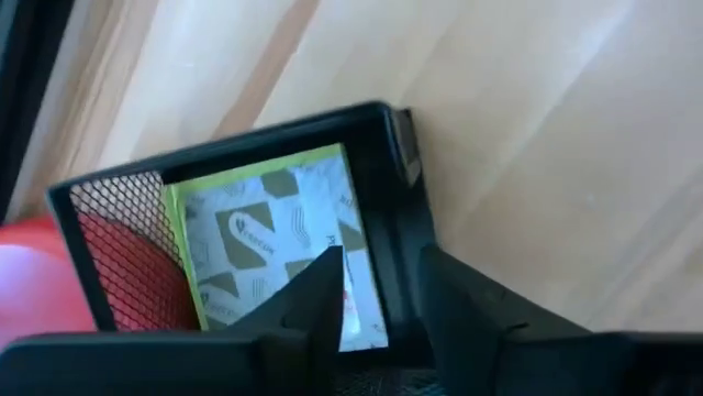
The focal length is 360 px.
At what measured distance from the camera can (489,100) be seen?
125 mm

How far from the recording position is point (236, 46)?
142 millimetres

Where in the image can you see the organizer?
(390,177)

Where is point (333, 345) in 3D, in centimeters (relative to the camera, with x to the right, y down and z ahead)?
(-0.5, 3.3, 8.1)

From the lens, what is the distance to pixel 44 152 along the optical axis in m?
0.169

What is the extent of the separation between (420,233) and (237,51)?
0.102m

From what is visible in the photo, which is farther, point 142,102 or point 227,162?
point 142,102

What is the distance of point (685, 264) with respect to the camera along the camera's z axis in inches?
4.73

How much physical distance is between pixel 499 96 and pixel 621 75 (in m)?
0.038

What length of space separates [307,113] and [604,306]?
0.435 ft

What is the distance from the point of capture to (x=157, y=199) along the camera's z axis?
13.8 centimetres

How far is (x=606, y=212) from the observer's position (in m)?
0.123

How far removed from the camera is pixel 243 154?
12.8cm

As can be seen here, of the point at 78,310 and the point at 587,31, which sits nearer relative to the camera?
the point at 587,31

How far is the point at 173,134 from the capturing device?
0.509 feet

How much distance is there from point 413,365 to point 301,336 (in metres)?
0.104

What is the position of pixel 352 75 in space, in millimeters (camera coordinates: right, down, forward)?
(-1, -47, 134)

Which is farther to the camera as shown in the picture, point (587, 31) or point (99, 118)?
point (99, 118)
